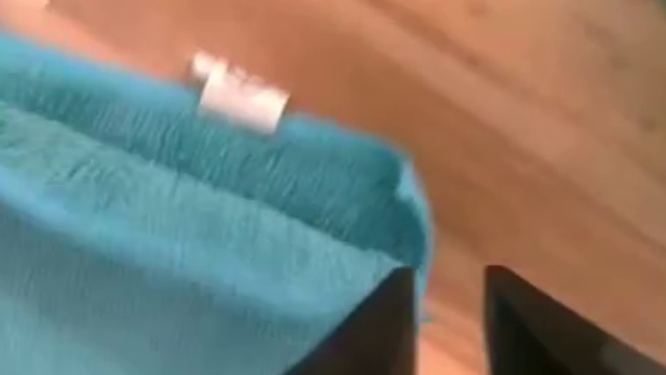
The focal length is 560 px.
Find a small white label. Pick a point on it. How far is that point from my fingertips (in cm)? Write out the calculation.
Where the fingertips would meet: at (454, 291), depth: about 10.9 cm
Small white label: at (238, 95), depth: about 14.5 cm
Ahead = object depth - fingertip depth = 14.5 - 10.9 = 3.6 cm
Right of the fingertips: about -5.3 cm
Down from the fingertips: about -4.5 cm
Total distance = sqrt(ahead^2 + right^2 + down^2) = sqrt(3.6^2 + (-5.3)^2 + (-4.5)^2) = 7.8 cm
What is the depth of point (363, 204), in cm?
14.5
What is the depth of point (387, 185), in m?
0.147
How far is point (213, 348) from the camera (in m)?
0.146
